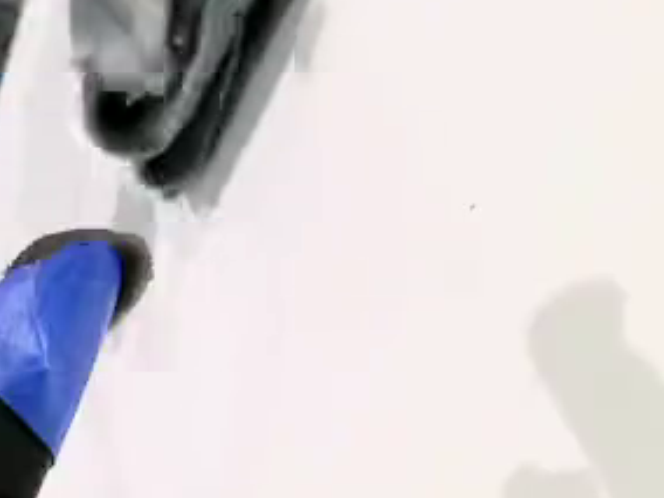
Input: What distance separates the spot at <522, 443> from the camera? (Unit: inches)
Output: Approximately 7.1 in
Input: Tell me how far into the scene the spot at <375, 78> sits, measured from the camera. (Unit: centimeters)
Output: Approximately 24.1 cm
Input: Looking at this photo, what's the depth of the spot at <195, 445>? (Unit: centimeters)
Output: Approximately 28.4 cm
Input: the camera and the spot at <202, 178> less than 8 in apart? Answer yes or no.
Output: No
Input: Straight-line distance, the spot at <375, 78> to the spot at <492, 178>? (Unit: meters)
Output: Approximately 0.054 m
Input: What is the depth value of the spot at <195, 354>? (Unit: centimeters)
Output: Approximately 29.5 cm
